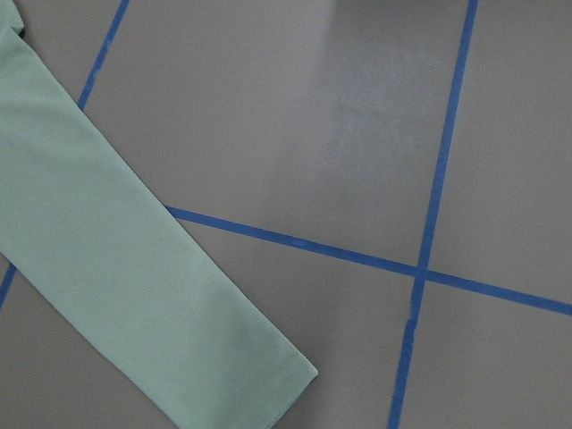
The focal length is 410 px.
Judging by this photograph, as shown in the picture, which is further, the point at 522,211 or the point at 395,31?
the point at 395,31

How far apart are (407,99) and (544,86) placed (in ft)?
0.474

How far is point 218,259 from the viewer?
0.416m

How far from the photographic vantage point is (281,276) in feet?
1.336

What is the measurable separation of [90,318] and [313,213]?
9.65 inches

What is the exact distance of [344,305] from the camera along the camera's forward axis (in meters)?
0.396

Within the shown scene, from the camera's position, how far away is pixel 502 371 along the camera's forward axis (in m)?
0.373

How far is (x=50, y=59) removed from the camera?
0.487 meters

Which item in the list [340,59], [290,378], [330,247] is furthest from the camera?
[340,59]

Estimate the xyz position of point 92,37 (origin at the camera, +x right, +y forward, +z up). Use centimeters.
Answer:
(-23.1, 49.0, 20.9)

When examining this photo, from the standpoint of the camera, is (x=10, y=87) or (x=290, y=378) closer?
(x=290, y=378)

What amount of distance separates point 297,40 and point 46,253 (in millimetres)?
355

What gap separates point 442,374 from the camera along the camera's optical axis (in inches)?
14.79

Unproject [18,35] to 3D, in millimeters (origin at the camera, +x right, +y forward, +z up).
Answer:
(-323, 493, 214)

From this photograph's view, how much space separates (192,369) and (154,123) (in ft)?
0.860

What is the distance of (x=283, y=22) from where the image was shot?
0.475m

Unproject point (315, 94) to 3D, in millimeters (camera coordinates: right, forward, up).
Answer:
(30, 451, 130)

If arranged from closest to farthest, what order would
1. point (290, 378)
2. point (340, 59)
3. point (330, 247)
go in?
1. point (290, 378)
2. point (330, 247)
3. point (340, 59)

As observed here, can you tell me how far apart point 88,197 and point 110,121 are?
0.089 m

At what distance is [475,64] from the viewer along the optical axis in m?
0.446

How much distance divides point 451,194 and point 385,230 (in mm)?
76

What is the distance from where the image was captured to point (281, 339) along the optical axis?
1.289 feet

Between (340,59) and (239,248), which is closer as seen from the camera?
(239,248)
